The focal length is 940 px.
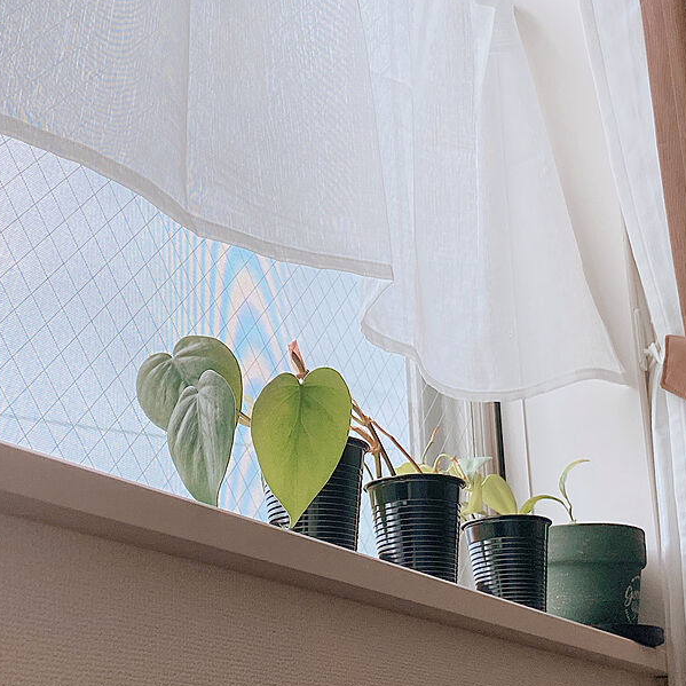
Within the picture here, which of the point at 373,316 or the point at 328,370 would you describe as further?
the point at 373,316

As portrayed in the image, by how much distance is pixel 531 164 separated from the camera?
141 cm

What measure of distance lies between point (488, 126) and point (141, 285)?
0.58 meters

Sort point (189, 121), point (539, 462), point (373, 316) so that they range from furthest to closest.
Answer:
1. point (539, 462)
2. point (373, 316)
3. point (189, 121)

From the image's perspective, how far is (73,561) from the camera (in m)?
0.62

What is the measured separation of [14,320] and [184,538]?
0.32 m

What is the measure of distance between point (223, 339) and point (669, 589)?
703 millimetres

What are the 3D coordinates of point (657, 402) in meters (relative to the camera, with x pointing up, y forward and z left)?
(-0.09, 1.35, -0.45)

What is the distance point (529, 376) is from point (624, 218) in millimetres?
303

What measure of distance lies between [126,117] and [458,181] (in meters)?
0.57

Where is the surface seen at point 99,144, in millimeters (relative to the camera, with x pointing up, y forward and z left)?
(155, 735, 191)

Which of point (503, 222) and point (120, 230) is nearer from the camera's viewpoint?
point (120, 230)

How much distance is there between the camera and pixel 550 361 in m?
1.29

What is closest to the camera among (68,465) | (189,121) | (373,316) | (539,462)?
(68,465)

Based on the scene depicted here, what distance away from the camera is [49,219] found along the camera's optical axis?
91 centimetres

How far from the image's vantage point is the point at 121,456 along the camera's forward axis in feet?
3.08

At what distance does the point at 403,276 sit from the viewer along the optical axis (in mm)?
1095

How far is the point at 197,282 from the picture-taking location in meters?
1.06

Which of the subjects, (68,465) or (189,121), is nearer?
(68,465)

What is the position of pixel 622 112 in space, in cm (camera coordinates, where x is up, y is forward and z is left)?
(34, 141, -42)

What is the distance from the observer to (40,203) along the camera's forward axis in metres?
0.90

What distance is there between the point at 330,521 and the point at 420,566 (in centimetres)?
15

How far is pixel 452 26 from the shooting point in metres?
1.28
